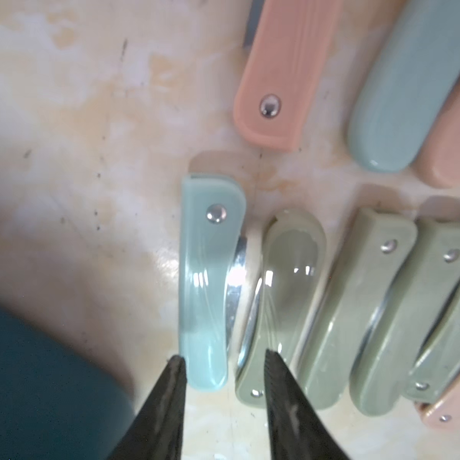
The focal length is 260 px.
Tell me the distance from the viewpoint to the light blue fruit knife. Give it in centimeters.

9.8 centimeters

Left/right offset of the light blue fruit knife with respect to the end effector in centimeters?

0.8 centimeters to the left

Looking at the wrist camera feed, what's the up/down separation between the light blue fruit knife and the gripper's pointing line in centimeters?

2.8 centimeters up

